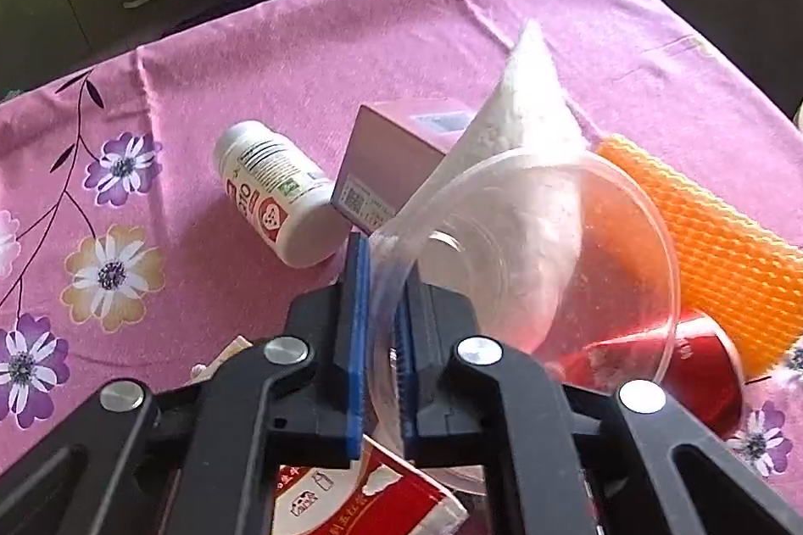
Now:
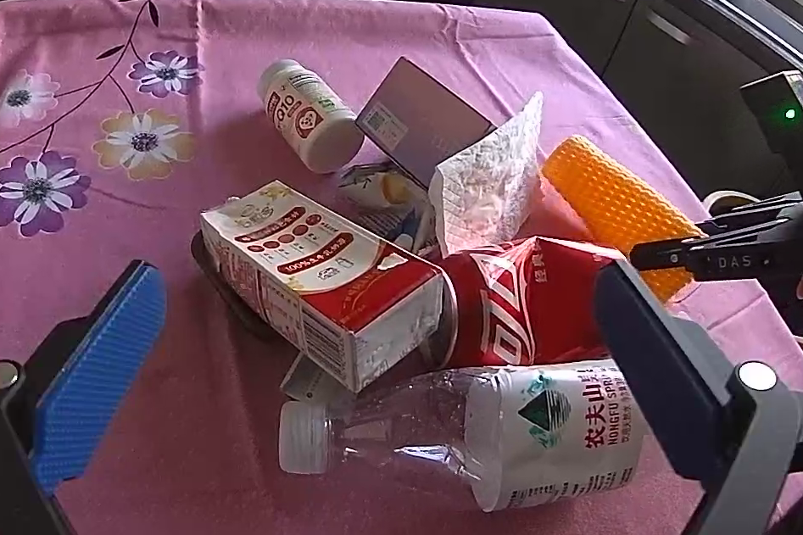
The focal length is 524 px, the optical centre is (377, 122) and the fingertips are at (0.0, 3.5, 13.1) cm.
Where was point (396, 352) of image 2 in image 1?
out of view
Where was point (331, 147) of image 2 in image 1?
[312, 239]
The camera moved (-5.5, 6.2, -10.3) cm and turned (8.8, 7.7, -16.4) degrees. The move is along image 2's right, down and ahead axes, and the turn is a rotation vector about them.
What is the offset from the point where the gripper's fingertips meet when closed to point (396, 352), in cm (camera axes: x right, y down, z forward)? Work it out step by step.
Same point in image 1: out of view, so can't triangulate
Depth ≈ 19.8 cm
Right of the camera ≈ 0.8 cm
Down from the camera ≈ 9.3 cm
Offset = (right, down, depth) − fingertips = (0.8, 9.3, 19.8) − (0.0, 3.5, 13.1) = (0.8, 5.8, 6.7) cm
Is that point where the fingertips would close? no
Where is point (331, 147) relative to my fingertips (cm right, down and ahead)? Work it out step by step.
Same point in image 1: (312, 239)
Lens distortion: small
Without the rotation = (312, 239) rotated by (-8.8, -7.7, 16.4) degrees = (190, 295)
Disparity in y = 295 − 147 = 148 px
Pixels from centre = 295 − 122 = 173 px
Depth = (focal length × move down − pixels from centre × move ahead) ÷ disparity = (524 × 6.2 − 173 × (-10.3)) ÷ 148 = (3248.8 − (-1781.9)) ÷ 148 = 5030.7 ÷ 148 = 34.0 cm
Right of the camera = (x − centre x) × depth ÷ focal length = (331 − 377) × 34.0 ÷ 524 = -3.0 cm
Down from the camera = (y − centre y) × depth ÷ focal length = (147 − 122) × 34.0 ÷ 524 = 1.6 cm
Offset = (right, down, depth) − fingertips = (-3.0, 1.6, 34.0) − (0.0, 3.5, 13.1) = (-3.0, -1.9, 20.9) cm
Is that point where the fingertips would close? no
